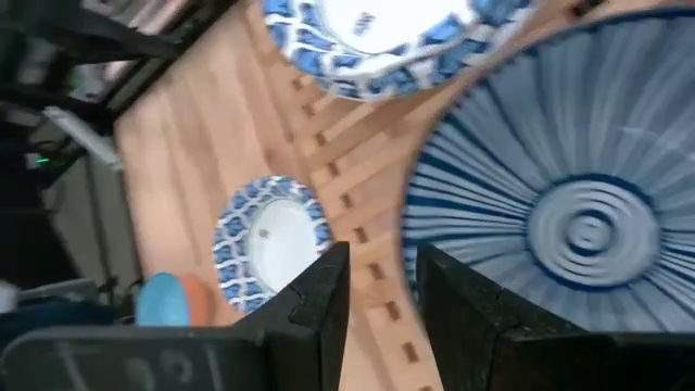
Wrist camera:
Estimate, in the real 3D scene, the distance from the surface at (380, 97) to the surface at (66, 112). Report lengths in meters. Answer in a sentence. The segment joining the surface at (380, 97) and the surface at (66, 112) has a length of 0.716 meters.
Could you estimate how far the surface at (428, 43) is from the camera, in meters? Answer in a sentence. In this image, the depth of the surface at (428, 43) is roughly 0.173 meters.
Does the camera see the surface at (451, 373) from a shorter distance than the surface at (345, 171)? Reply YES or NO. YES
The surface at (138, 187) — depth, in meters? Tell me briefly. The scene depth at the surface at (138, 187) is 0.654 meters.
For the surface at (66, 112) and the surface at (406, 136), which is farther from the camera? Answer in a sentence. Between the surface at (66, 112) and the surface at (406, 136), the greater distance from the camera belongs to the surface at (66, 112).
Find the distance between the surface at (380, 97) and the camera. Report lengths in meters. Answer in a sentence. The surface at (380, 97) has a depth from the camera of 0.204 meters.
